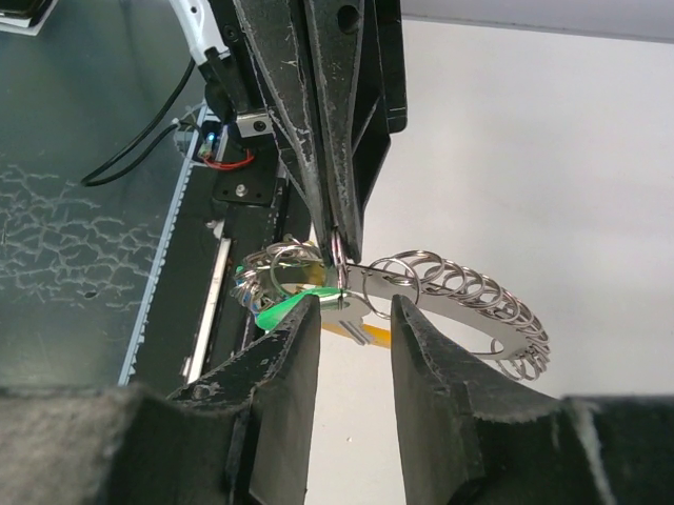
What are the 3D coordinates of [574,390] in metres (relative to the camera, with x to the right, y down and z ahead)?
(0.246, 0.144, 0.454)

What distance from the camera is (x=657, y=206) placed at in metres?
0.54

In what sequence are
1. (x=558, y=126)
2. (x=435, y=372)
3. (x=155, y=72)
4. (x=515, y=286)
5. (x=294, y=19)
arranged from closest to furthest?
(x=435, y=372) < (x=294, y=19) < (x=515, y=286) < (x=558, y=126) < (x=155, y=72)

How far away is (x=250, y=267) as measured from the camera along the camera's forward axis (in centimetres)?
19.5

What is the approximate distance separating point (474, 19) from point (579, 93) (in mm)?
224

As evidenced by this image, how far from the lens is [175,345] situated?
48.2 centimetres

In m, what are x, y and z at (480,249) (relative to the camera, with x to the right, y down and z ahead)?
(0.168, -0.003, 0.520)

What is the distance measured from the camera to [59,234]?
53.8cm

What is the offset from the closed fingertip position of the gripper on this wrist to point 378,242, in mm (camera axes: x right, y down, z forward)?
(43, -29, 378)

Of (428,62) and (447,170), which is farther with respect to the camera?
(428,62)

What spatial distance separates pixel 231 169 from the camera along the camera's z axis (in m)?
0.56

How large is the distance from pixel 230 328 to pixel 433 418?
1.473ft

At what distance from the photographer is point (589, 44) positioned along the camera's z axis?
648mm

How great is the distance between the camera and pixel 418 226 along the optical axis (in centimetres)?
53.4

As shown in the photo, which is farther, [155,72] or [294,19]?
[155,72]

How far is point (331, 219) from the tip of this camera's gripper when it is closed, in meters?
0.03

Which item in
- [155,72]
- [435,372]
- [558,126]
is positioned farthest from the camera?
[155,72]

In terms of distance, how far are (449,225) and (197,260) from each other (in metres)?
0.29

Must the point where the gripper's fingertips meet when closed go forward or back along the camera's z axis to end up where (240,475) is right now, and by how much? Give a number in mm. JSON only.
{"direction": "back", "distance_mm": 94}

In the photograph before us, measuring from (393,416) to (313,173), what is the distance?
1.173 feet

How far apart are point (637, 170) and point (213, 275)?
541 mm

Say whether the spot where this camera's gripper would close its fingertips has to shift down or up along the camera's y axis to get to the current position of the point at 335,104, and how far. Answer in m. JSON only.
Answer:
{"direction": "up", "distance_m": 0.068}

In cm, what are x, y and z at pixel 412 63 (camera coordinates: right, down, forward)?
(10.8, -26.8, 63.7)

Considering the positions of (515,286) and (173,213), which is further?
(173,213)

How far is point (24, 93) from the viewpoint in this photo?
62.6 centimetres

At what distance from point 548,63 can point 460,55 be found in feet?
0.41

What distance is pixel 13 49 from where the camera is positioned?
658 mm
